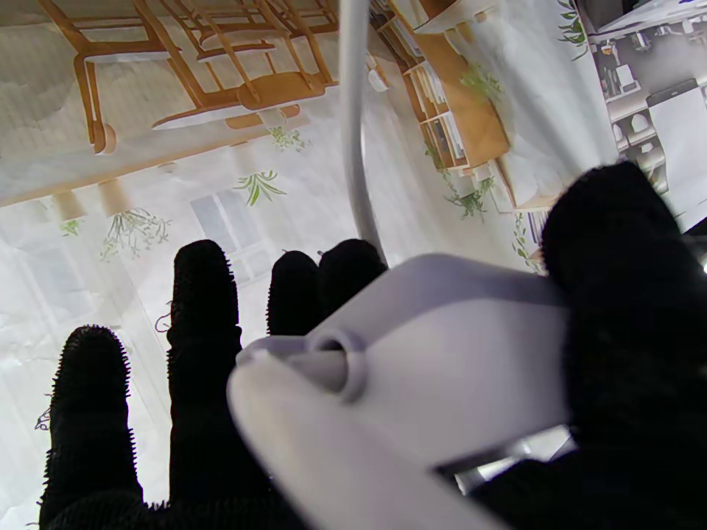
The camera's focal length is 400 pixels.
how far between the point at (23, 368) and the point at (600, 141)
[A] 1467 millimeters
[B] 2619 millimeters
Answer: [A] 1467 millimeters
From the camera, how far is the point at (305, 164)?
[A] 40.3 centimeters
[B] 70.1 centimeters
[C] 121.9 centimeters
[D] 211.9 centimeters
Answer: [B] 70.1 centimeters
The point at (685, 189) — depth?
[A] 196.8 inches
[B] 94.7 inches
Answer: [B] 94.7 inches
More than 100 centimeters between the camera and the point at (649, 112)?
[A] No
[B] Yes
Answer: [B] Yes
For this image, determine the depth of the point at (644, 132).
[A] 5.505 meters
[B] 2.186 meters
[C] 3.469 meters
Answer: [B] 2.186 meters
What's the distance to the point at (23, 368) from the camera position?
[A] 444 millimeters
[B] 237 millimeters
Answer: [A] 444 millimeters
